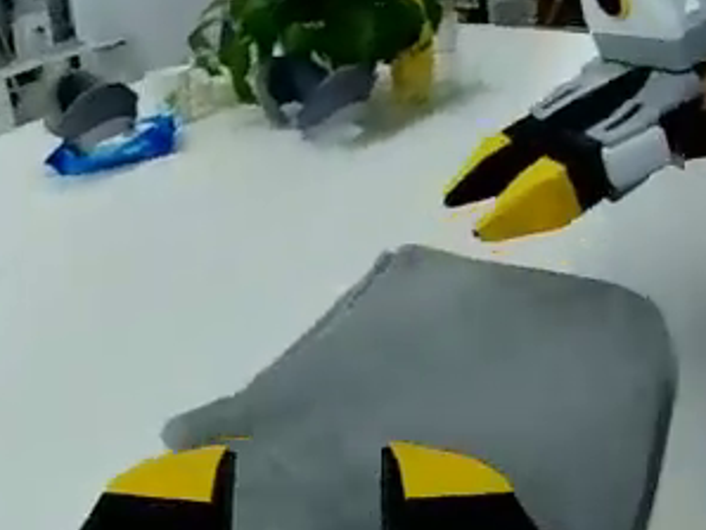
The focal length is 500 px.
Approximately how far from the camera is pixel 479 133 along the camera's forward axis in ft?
1.861

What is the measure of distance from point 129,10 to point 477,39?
2592 mm

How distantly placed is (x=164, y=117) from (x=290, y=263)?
1.252 feet

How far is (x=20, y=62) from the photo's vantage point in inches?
91.54

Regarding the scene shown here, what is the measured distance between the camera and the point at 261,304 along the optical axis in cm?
31.7

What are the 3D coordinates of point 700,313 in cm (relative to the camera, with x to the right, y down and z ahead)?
(22.7, 3.7, 27.0)

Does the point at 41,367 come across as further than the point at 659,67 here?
Yes

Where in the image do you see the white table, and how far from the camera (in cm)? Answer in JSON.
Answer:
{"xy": [36, 334], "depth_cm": 29.2}

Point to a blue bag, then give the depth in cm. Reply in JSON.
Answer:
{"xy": [110, 145], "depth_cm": 55.4}

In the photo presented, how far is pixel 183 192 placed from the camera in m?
0.476

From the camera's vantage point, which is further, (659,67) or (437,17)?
(437,17)

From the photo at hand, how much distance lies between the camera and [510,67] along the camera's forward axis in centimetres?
90.7

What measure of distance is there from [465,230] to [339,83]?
0.827 ft

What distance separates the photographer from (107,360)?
0.274 m

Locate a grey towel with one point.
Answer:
(463,391)

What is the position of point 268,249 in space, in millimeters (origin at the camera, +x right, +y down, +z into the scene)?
(-63, -11, 373)

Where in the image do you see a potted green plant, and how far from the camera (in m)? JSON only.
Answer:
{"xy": [325, 1], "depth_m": 0.568}

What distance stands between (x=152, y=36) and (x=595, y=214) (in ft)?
10.410

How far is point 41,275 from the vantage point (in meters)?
0.357

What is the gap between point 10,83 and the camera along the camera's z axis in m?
2.031

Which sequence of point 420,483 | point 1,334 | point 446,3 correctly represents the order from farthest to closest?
point 446,3, point 1,334, point 420,483
